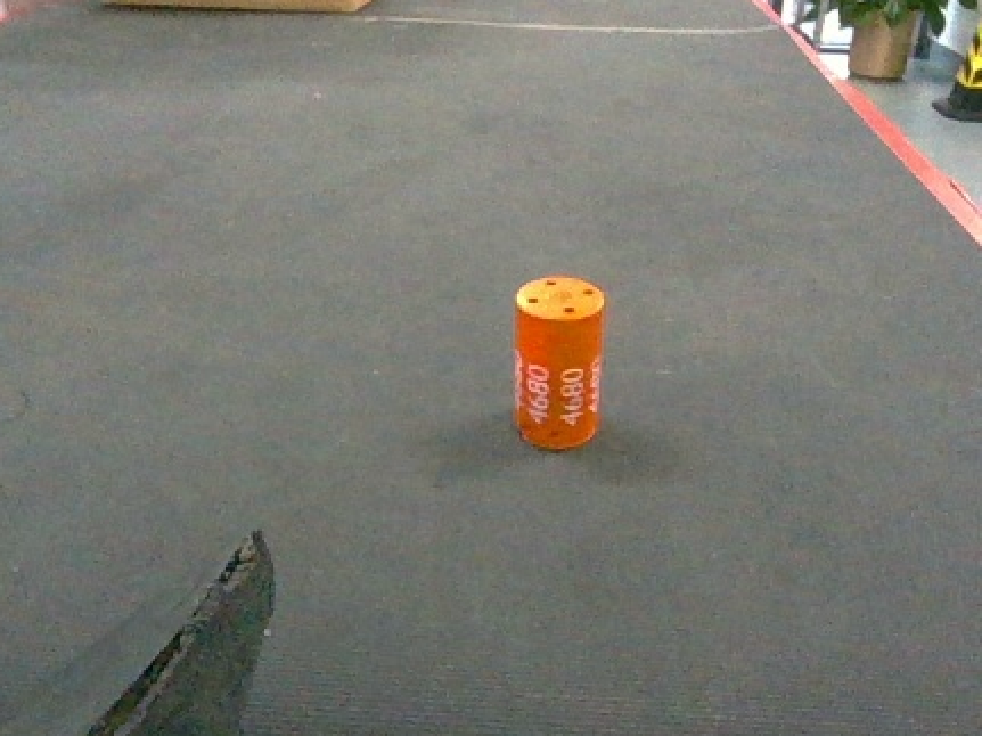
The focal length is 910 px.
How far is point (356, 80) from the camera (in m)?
1.187
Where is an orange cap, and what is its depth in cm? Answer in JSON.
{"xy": [559, 308], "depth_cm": 45.9}
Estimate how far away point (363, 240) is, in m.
0.736
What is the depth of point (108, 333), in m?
0.594
